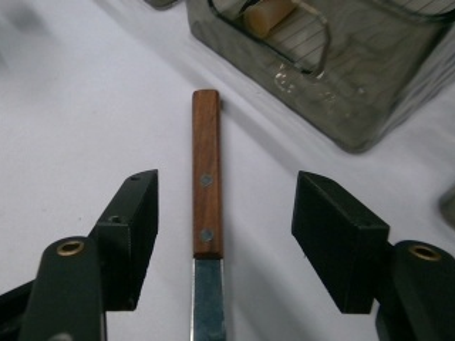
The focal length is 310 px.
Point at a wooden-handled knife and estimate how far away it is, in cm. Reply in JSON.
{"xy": [208, 318], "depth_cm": 12.4}
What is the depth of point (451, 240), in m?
0.13
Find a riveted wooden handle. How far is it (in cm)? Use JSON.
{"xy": [208, 230], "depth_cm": 13.8}
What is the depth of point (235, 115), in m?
0.18
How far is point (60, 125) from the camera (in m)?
0.20
